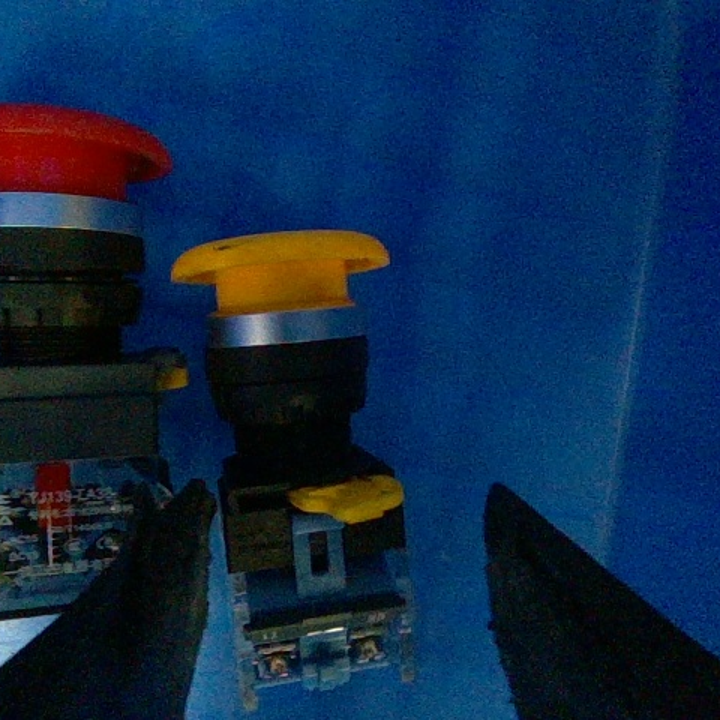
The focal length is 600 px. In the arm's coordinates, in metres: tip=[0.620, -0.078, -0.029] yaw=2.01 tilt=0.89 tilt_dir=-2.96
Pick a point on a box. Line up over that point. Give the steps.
Box: pixel (533, 225)
Going straight down, the gripper lands at: (334, 502)
Offset right in the image ≈ 0.063 m
Offset up in the image ≈ 0.076 m
Image right, in the arm's axes = (cos(yaw), sin(yaw)) = (cos(2.01), sin(2.01)) = (-0.425, 0.905)
Image up, in the arm's axes = (-sin(yaw), cos(yaw)) = (-0.905, -0.425)
Move = offset right * image right + offset up * image up = 0.063 * (-0.425, 0.905) + 0.076 * (-0.905, -0.425) = (-0.096, 0.025) m
Goal = tip + move = (0.620, -0.078) + (-0.096, 0.025) = (0.524, -0.053) m
Distance to move = sqrt((-0.096)^2 + 0.025^2) = 0.099 m
Already lined up (within 0.02 m)? 0.099 >= 0.02, so no
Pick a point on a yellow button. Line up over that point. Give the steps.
Yellow button: pixel (285, 390)
Going straight down, the gripper lands at: (334, 502)
Offset right in the image ≈ -0.009 m
Offset up in the image ≈ 0.019 m
Image right, in the arm's axes = (cos(yaw), sin(yaw)) = (cos(2.01), sin(2.01)) = (-0.425, 0.905)
Image up, in the arm's axes = (-sin(yaw), cos(yaw)) = (-0.905, -0.425)
Move = offset right * image right + offset up * image up = -0.009 * (-0.425, 0.905) + 0.019 * (-0.905, -0.425) = (-0.013, -0.016) m
Goal = tip + move = (0.620, -0.078) + (-0.013, -0.016) = (0.607, -0.094) m
Distance to move = sqrt((-0.013)^2 + (-0.016)^2) = 0.021 m
Already lined up (within 0.02 m)? 0.021 >= 0.02, so no
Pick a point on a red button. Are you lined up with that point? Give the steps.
Red button: pixel (45, 300)
Going straight down, the gripper lands at: (334, 502)
Offset right in the image ≈ -0.050 m
Offset up in the image ≈ 0.031 m
Image right, in the arm's axes = (cos(yaw), sin(yaw)) = (cos(2.01), sin(2.01)) = (-0.425, 0.905)
Image up, in the arm's axes = (-sin(yaw), cos(yaw)) = (-0.905, -0.425)
Move = offset right * image right + offset up * image up = -0.050 * (-0.425, 0.905) + 0.031 * (-0.905, -0.425) = (-0.007, -0.058) m
Goal = tip + move = (0.620, -0.078) + (-0.007, -0.058) = (0.613, -0.136) m
Distance to move = sqrt((-0.007)^2 + (-0.058)^2) = 0.058 m
Lined up (within 0.02 m)? 0.058 >= 0.02, so no
